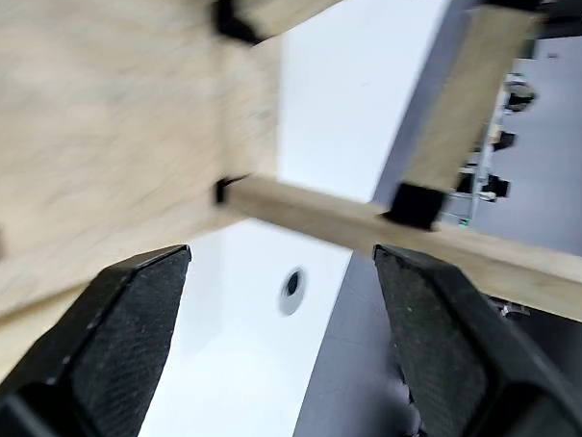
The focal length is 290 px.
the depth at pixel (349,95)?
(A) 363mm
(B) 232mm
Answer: (A) 363mm
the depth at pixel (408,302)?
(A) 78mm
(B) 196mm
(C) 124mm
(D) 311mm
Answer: (A) 78mm
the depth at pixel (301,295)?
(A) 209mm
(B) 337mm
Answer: (B) 337mm
